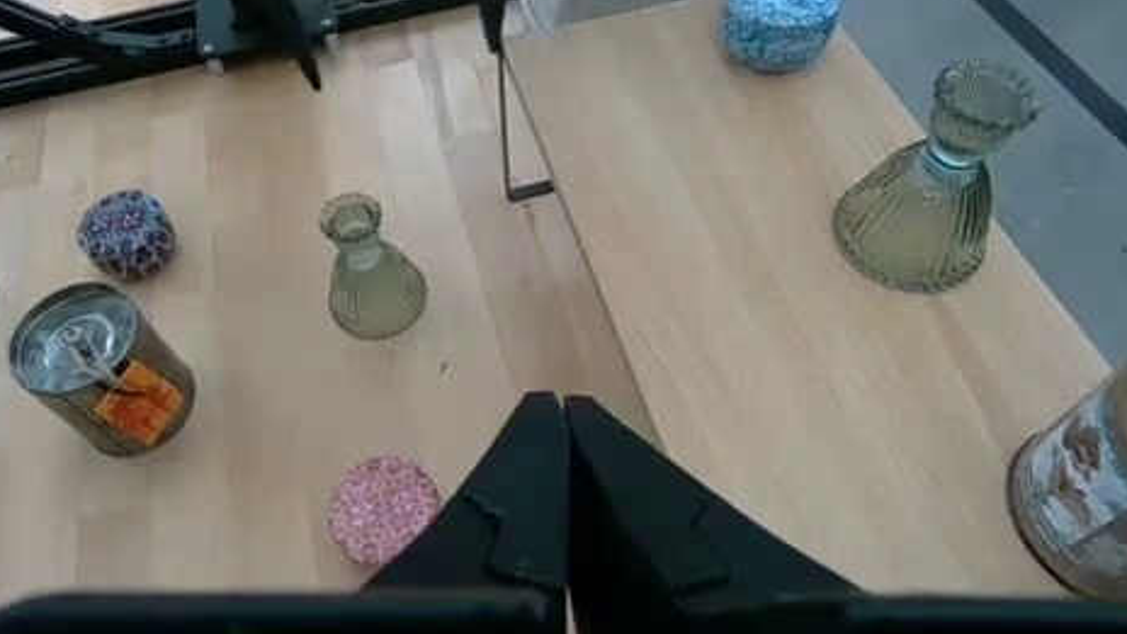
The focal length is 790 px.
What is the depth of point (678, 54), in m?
0.461
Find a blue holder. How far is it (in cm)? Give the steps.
Pixel: (783, 10)
Opposite edges: (722, 14), (839, 14)
Size in the image = 839 - 722 = 117 px
Physical size ≈ 6.0 cm
Depth = focal length * physical size / size in the image = 790 * 6.0 / 117 = 40.5 cm
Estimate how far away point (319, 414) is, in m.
0.512
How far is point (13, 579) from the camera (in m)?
0.466
